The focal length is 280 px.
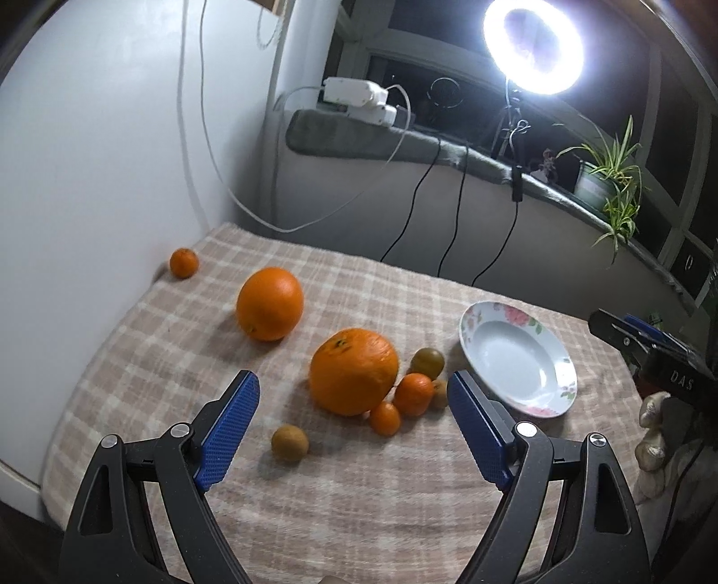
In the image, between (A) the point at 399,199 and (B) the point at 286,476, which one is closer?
(B) the point at 286,476

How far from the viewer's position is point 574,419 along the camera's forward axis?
23.9 cm

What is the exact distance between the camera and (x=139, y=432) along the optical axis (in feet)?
0.493

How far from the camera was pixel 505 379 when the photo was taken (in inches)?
10.73

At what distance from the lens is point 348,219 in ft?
1.740

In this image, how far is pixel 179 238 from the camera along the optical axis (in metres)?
0.316

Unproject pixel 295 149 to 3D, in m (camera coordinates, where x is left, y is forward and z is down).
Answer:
(0.109, 0.455, -0.277)

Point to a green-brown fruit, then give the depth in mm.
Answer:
[428, 361], 255 mm

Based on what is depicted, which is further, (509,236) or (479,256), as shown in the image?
(479,256)

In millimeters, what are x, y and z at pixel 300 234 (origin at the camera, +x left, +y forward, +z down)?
(112, 569, -136)

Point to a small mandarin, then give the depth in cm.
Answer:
(184,263), 29.1 cm

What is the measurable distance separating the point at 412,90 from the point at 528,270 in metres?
0.973

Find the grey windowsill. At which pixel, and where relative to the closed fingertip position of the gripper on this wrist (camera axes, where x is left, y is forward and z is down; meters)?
[404, 143], offset (-0.089, 0.297, -0.307)

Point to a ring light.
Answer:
(533,43)

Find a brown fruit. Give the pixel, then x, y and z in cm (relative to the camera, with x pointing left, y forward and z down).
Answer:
(289, 443), at (4.4, 16.8, 10.0)

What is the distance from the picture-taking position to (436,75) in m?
0.880

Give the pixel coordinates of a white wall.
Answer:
(90, 157)

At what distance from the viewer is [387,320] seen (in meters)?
0.323

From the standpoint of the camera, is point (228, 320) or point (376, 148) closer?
point (228, 320)

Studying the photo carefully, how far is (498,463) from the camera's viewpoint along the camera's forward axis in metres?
0.063

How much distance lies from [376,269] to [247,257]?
0.602ft

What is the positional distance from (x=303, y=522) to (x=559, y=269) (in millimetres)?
660

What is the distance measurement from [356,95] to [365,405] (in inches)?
18.14
